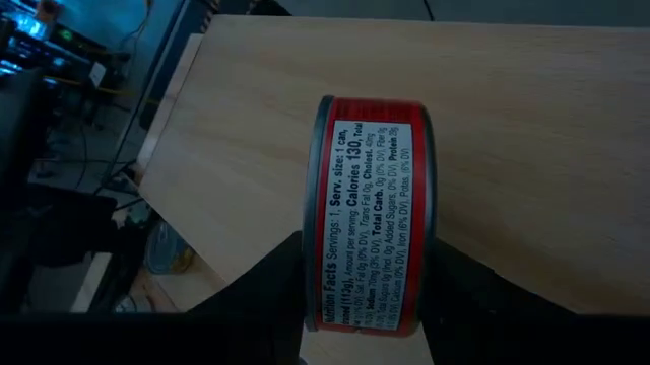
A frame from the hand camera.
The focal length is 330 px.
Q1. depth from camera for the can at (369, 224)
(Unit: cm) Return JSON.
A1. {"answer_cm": 7.8}

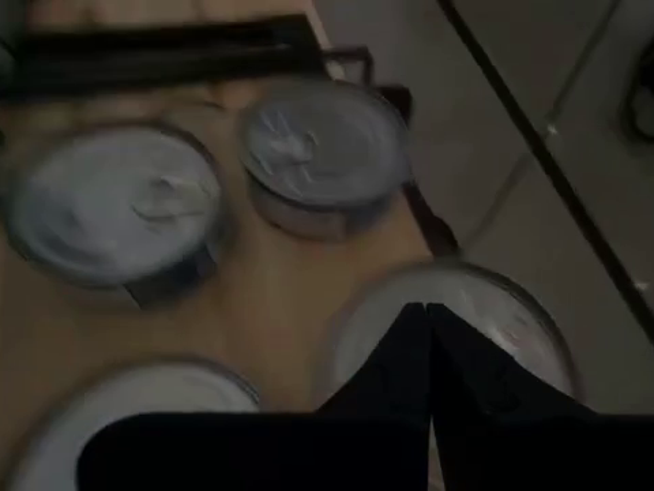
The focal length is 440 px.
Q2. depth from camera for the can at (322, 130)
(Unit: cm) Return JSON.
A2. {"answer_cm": 21.8}

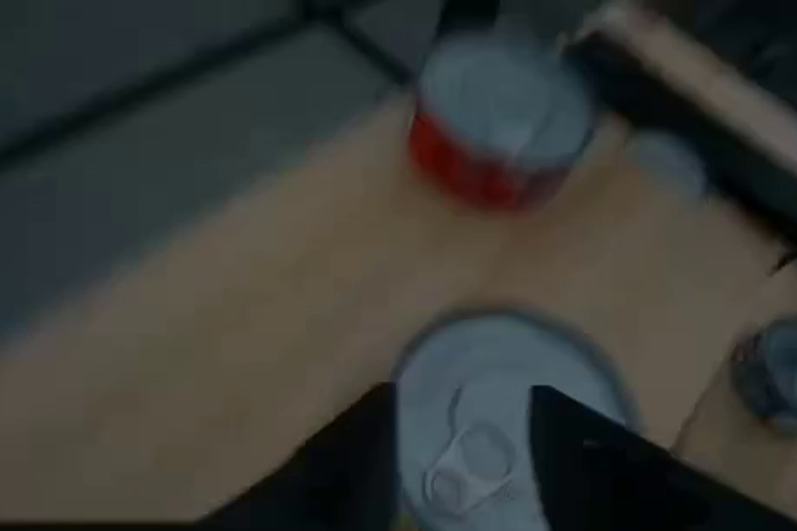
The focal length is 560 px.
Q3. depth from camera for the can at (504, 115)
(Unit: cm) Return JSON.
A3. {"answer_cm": 24.3}

